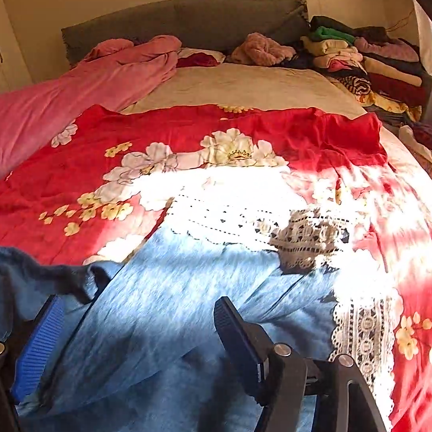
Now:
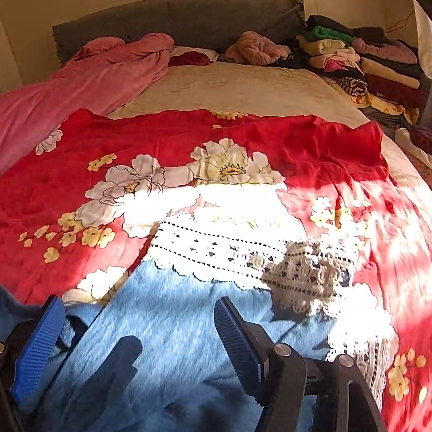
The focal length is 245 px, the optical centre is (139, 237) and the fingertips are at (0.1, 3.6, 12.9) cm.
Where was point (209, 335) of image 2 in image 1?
[224, 285]
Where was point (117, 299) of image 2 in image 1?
[138, 256]
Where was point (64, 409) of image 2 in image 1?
[84, 362]
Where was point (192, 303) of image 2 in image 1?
[207, 260]
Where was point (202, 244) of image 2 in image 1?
[214, 213]
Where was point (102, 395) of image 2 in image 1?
[124, 343]
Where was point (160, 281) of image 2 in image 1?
[176, 243]
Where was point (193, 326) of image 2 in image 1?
[209, 276]
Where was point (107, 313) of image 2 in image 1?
[129, 266]
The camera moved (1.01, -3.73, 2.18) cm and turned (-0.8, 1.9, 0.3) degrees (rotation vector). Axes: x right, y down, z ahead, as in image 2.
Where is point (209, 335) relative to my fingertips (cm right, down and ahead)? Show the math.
In image 1: (224, 285)
Lens distortion: too large to triangulate
Depth by eye: about 17.2 cm
Right of the camera: about 5.5 cm
Down from the camera: about 7.5 cm
Offset = (right, down, depth) - fingertips = (5.5, 7.5, 17.2) - (0.1, 3.6, 12.9) = (5.4, 3.9, 4.3) cm
Is that point where the fingertips would close? no
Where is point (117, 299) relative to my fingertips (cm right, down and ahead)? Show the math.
In image 1: (138, 256)
Lens distortion: small
With the camera's turn undone = (138, 256) rotated by (0.8, -1.9, -0.3) degrees = (130, 253)
Disparity in y = 253 - 299 = -46 px
Pixels from centre = 253 - 237 = 16 px
Depth = (focal length * move down - pixels from centre * move ahead) / disparity = (245 * (-3.73) - 16 * 2.18) / (-46) = (-913.85 - 34.88) / (-46) = -948.73 / (-46) = 20.6 cm
Right of the camera: about -1.9 cm
Down from the camera: about 5.4 cm
Offset = (right, down, depth) - fingertips = (-1.9, 5.4, 20.6) - (0.1, 3.6, 12.9) = (-2.0, 1.8, 7.7) cm
Is that point where the fingertips would close? no
